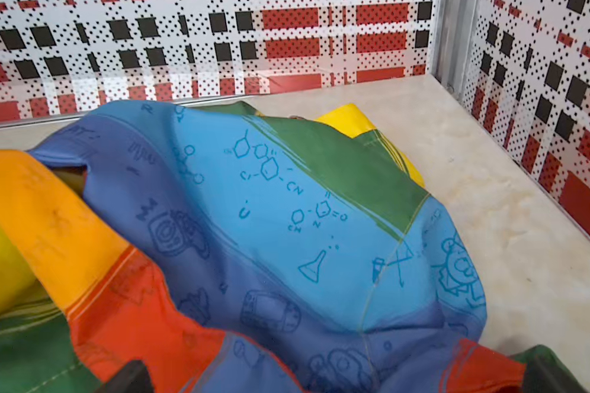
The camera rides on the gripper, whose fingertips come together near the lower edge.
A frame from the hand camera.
Query: What's the lateral misalignment of the cloth located at (x=234, y=246) relative to the jaws?
(1) left by 5 centimeters
(2) right by 5 centimeters
Result: 1
Query: How far does the TCP still need to travel forward to reach the level of the cloth located at (x=234, y=246)?
(1) 10 centimeters
(2) 5 centimeters
Result: 1
